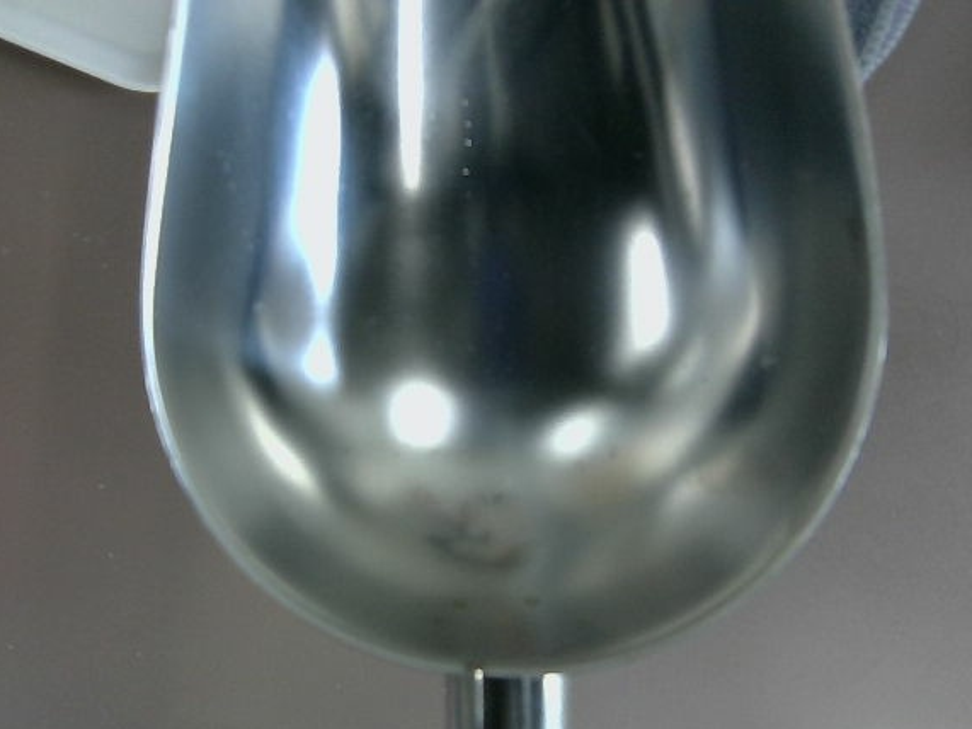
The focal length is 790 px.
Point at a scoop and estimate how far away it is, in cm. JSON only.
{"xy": [516, 288], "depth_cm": 14.7}
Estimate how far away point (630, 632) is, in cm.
13.8
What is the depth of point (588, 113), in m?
0.15
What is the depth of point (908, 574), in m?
0.42
